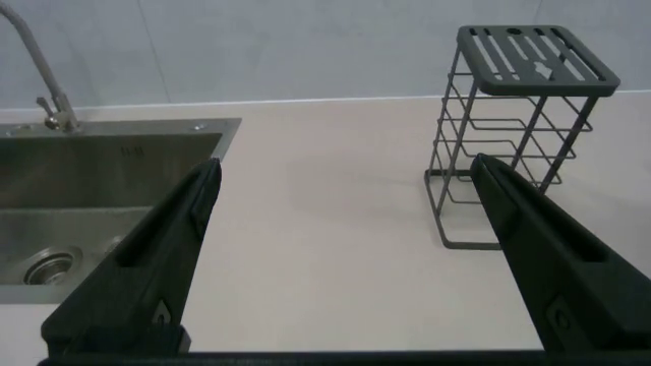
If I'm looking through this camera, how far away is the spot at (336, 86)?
716 mm
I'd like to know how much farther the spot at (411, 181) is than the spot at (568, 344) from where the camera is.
397 mm
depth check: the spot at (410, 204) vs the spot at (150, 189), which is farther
the spot at (150, 189)
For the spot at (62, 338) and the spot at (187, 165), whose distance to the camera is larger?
the spot at (187, 165)
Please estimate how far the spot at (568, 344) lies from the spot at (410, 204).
359 mm
